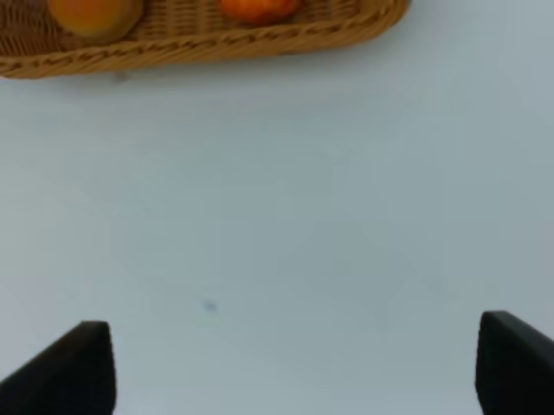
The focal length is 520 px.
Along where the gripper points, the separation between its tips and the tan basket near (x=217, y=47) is 252 mm.
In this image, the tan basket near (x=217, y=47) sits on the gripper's left.
